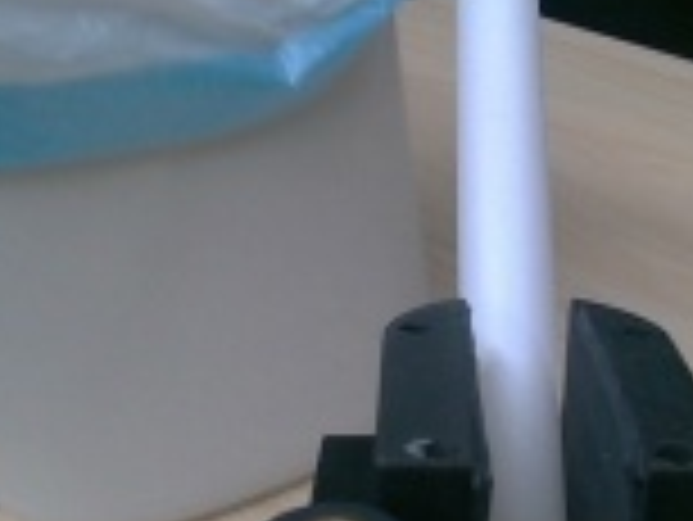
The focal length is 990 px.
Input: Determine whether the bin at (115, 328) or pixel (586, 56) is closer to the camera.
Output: The bin at (115, 328)
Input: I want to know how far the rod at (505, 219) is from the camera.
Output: Roughly 11.3 cm
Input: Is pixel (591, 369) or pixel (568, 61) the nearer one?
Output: Pixel (591, 369)
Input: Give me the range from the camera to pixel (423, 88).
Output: Roughly 62.2 cm
